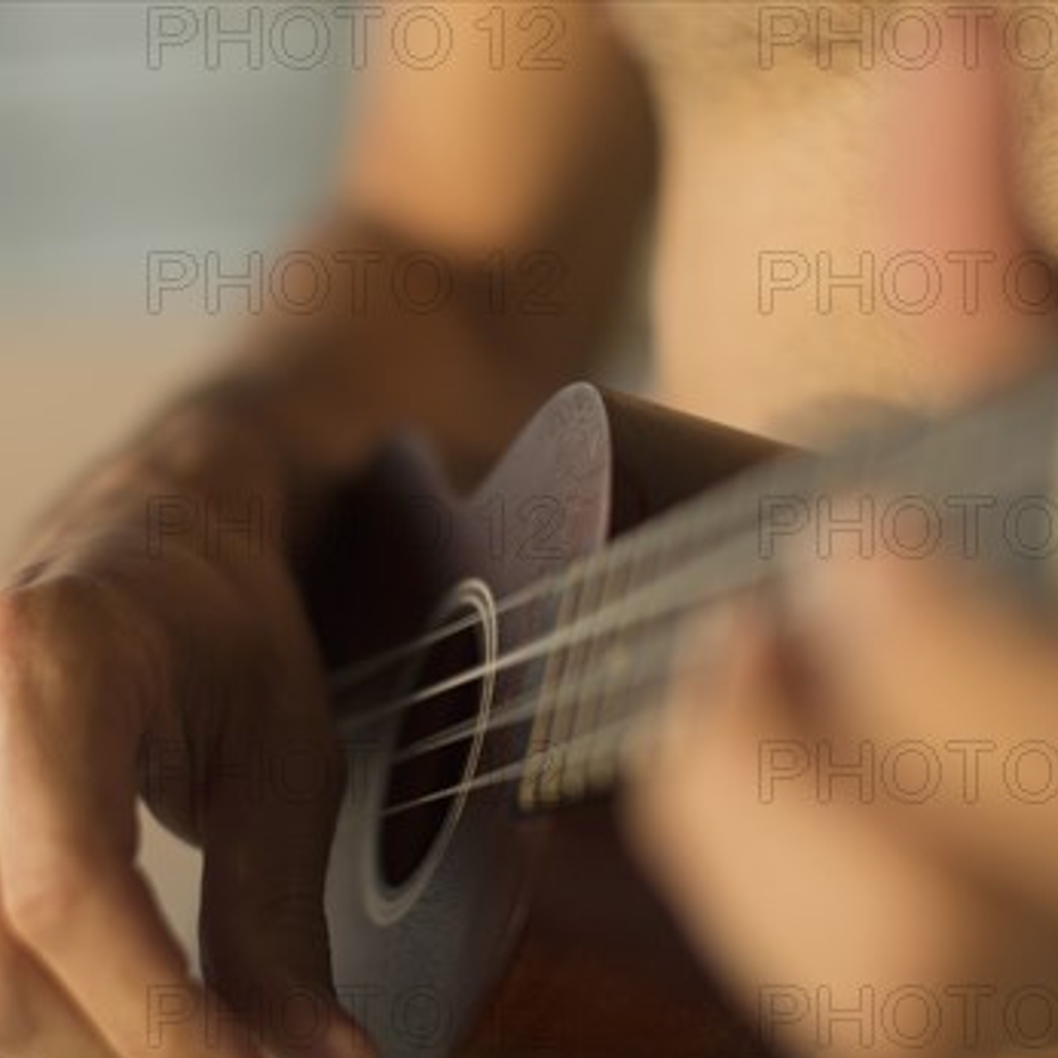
(1) Which of the ukulele body near (484,876) or point (726,839) is the shorter distance from the camera?
Solution: point (726,839)
(2) Which is farther out, the sound hole near (429,759) or point (970,588)?
Solution: the sound hole near (429,759)
(3) Which object has the greater depth, point (258,765) or point (545,175)?
Solution: point (545,175)
(4) What is the distance between point (970,588) and the sound hole near (429,759), measured point to point, in meters?
Solution: around 0.208m
(5) What distance is there between point (726,839) and the ukulele body near (484,876), in meters?
Solution: around 0.111m
